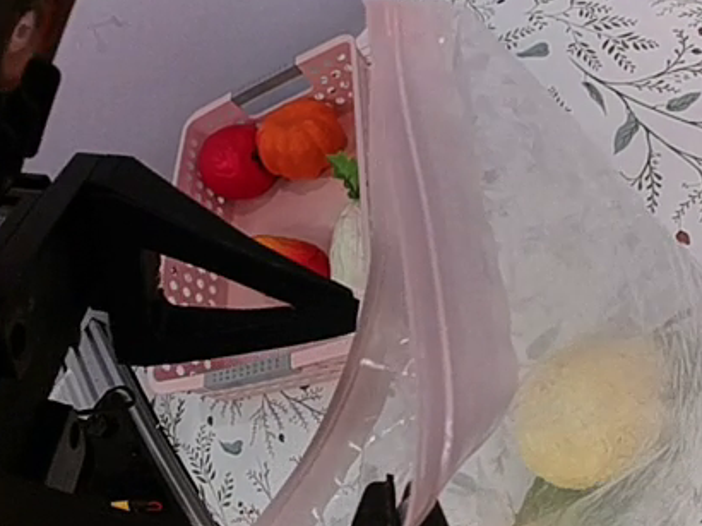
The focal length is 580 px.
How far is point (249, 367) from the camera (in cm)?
38.5
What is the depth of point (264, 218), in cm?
56.4
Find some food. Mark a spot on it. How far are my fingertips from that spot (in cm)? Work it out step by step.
Where the fingertips would meet: at (399, 502), depth ≈ 9.3 cm
Food: at (230, 168), depth ≈ 54.6 cm
Ahead = object depth − fingertip depth = 54.6 − 9.3 = 45.3 cm
Right of the fingertips ≈ -15.6 cm
Down from the fingertips ≈ -8.6 cm
Total distance = √(ahead² + right² + down²) = √(45.3² + (-15.6)² + (-8.6)²) = 48.7 cm
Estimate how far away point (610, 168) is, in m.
0.410
